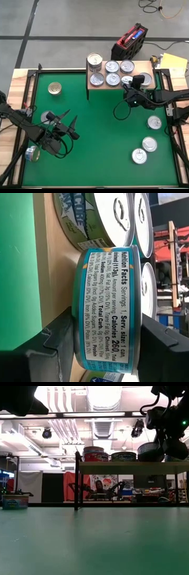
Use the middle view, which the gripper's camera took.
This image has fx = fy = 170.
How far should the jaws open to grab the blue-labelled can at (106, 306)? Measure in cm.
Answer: 3.3
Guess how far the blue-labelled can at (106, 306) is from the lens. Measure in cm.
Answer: 8.1
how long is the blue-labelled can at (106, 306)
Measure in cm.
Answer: 6.8
